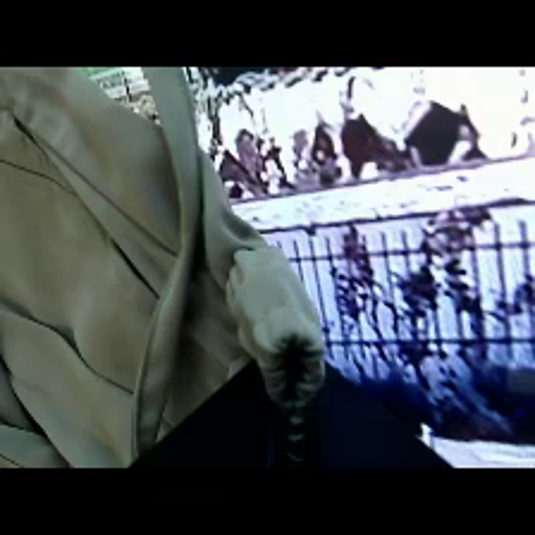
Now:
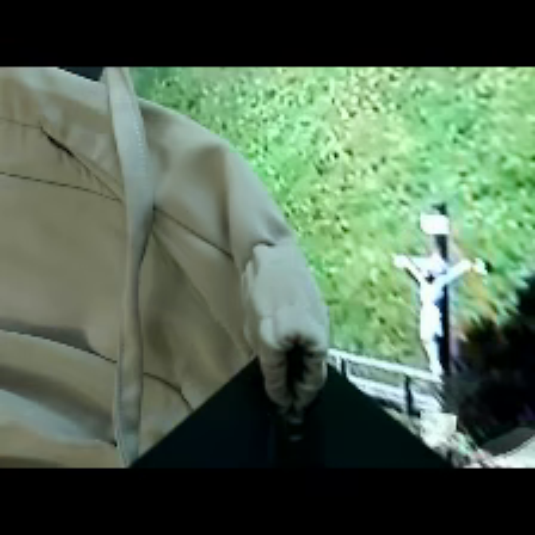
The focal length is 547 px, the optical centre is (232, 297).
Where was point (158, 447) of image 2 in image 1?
on the gripper
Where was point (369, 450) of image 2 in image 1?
on the gripper
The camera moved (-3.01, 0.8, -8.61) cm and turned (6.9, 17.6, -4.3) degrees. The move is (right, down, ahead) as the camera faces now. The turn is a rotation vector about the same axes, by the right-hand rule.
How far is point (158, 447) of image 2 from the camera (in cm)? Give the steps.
Match in image 1: it moves with the camera, so can't triangulate
Depth by eye ≈ 10.4 cm
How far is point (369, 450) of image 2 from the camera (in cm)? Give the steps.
Match in image 1: it moves with the camera, so can't triangulate
Depth by eye ≈ 10.3 cm
